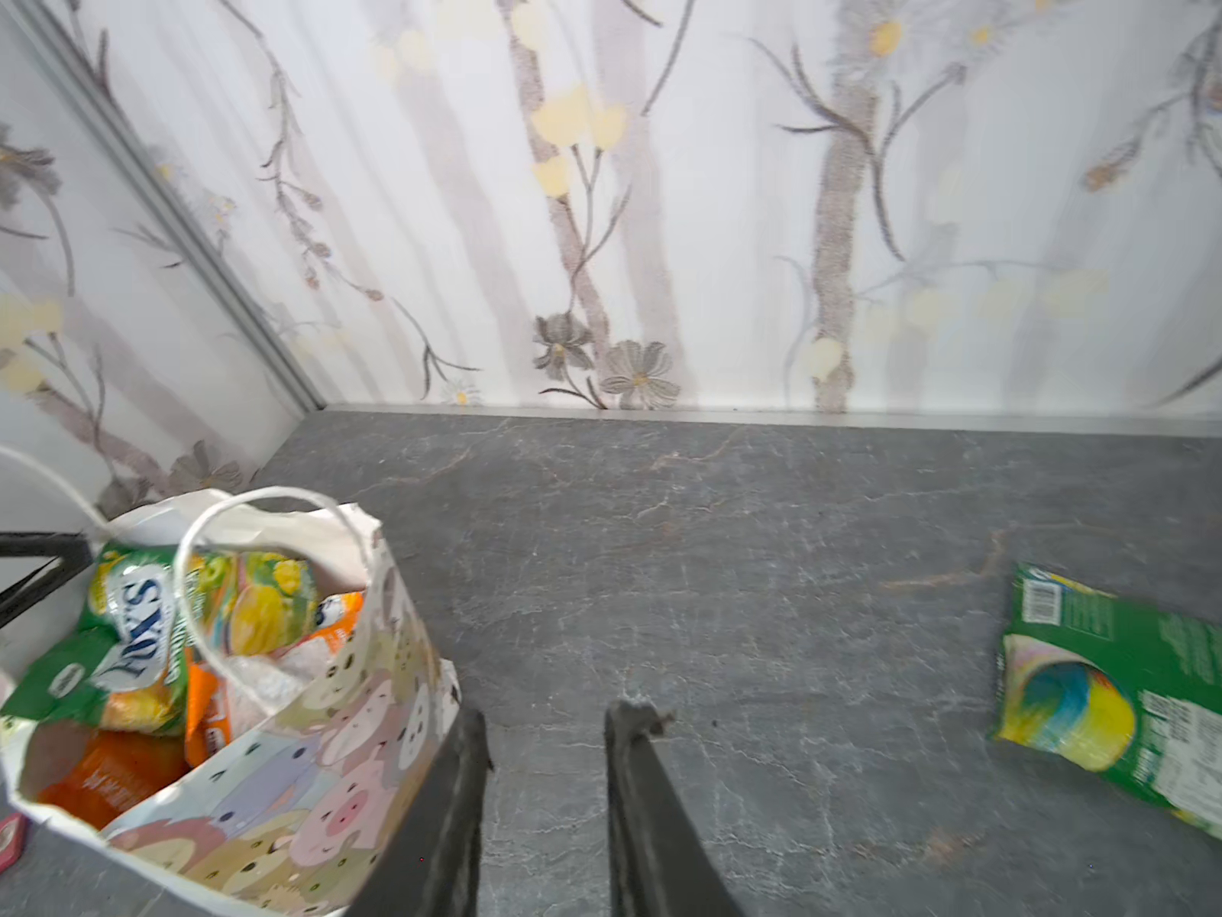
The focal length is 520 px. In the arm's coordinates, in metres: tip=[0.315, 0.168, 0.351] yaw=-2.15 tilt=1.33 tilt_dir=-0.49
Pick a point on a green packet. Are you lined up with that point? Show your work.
Green packet: at (1126, 682)
Spot straight below the gripper: below the image
Error right in the image ≈ 0.276 m
Error up in the image ≈ 0.105 m
Image right, in the arm's axes = (cos(yaw), sin(yaw)) = (cos(-2.15), sin(-2.15)) = (-0.547, -0.837)
Image up, in the arm's axes = (-sin(yaw), cos(yaw)) = (0.837, -0.547)
Move = error right * image right + error up * image up = 0.276 * (-0.547, -0.837) + 0.105 * (0.837, -0.547) = (-0.063, -0.288) m
Goal = tip + move = (0.315, 0.168) + (-0.063, -0.288) = (0.252, -0.120) m
Distance to move = sqrt((-0.063)^2 + (-0.288)^2) = 0.295 m
Lined up (within 0.02 m)? 0.295 >= 0.02, so no
